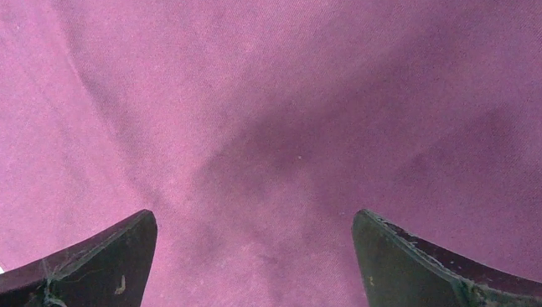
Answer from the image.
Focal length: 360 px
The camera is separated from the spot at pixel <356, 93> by 16 centimeters.
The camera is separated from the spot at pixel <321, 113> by 17 centimeters.
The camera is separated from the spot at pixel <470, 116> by 15 centimeters.
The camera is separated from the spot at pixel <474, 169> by 16 centimeters.
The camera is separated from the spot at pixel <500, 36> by 15 centimeters.
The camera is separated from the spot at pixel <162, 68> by 17 centimeters.
